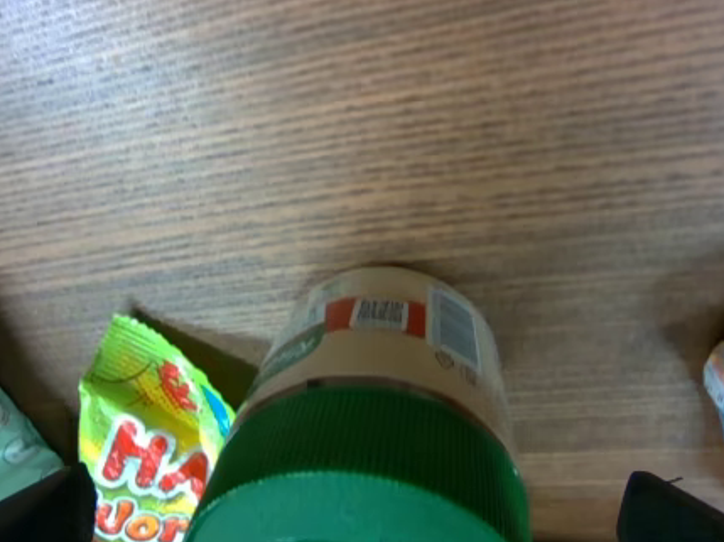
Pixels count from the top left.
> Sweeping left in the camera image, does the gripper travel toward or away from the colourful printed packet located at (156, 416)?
toward
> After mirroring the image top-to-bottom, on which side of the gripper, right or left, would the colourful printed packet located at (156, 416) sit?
left
